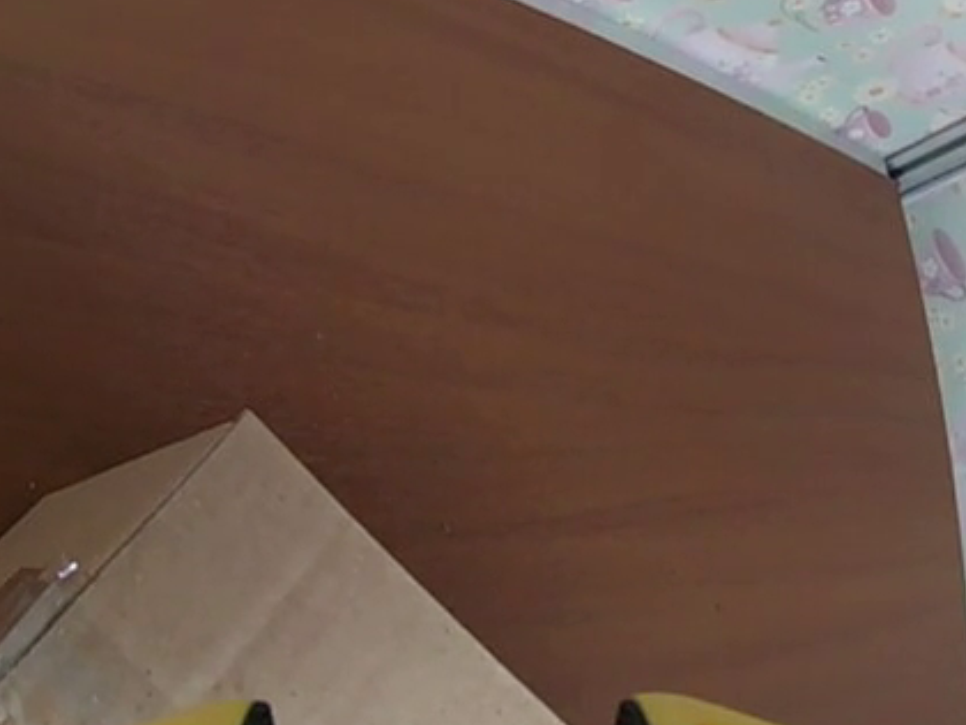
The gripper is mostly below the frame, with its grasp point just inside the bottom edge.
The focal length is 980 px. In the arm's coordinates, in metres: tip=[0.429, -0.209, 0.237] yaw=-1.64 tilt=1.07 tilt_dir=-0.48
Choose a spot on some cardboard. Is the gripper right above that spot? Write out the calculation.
Cardboard: at (198, 574)
Spot straight below the gripper: (18, 664)
Offset right in the picture ~ -0.007 m, after correcting for the viewing angle (in raw pixels, the point is right of the landing spot)
Offset up in the picture ~ 0.020 m
Picture right, in the arm's axes = (cos(yaw), sin(yaw)) = (cos(-1.64), sin(-1.64)) = (-0.069, -0.998)
Picture up, in the arm's axes = (-sin(yaw), cos(yaw)) = (0.998, -0.069)
Move = offset right * picture right + offset up * picture up = -0.007 * (-0.069, -0.998) + 0.020 * (0.998, -0.069) = (0.020, 0.006) m
Target = tip + move = (0.429, -0.209) + (0.020, 0.006) = (0.449, -0.203) m
Length of the move = sqrt(0.020**2 + 0.006**2) = 0.021 m
Lined up (within 0.02 m)? 0.021 >= 0.02, so no
